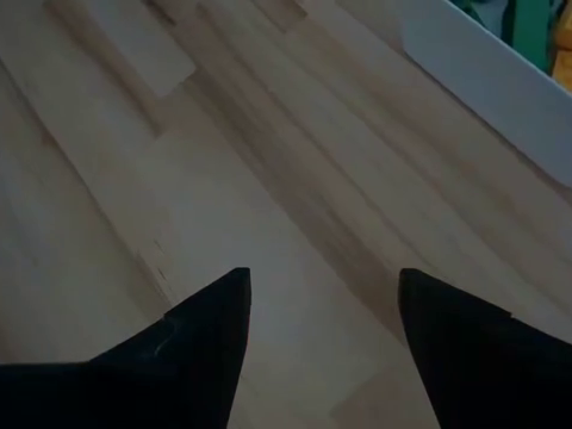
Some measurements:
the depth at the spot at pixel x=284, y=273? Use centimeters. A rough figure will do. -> 28 centimeters
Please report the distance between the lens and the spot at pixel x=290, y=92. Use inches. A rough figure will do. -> 12 inches
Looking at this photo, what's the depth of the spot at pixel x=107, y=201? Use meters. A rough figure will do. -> 0.32 meters
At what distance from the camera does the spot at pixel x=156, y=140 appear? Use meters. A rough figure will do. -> 0.32 meters
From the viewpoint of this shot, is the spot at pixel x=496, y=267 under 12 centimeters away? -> no
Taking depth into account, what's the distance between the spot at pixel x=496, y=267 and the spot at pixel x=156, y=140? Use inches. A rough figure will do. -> 11 inches
